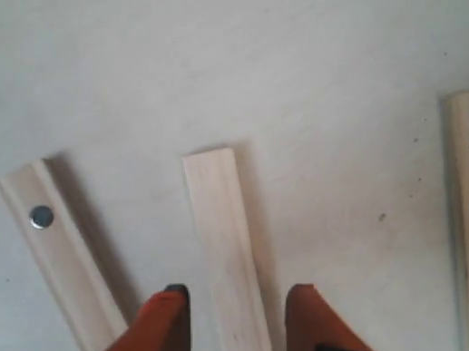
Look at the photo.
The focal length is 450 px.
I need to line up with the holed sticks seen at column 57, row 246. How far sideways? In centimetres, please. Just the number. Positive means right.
-6.2
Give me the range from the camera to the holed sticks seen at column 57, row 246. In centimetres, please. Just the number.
15.2
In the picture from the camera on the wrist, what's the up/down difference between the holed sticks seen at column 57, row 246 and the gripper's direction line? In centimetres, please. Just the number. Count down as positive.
-0.3
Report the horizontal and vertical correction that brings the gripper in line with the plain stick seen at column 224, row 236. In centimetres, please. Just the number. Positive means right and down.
-0.6, -0.5
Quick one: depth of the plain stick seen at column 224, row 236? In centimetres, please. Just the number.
15.5
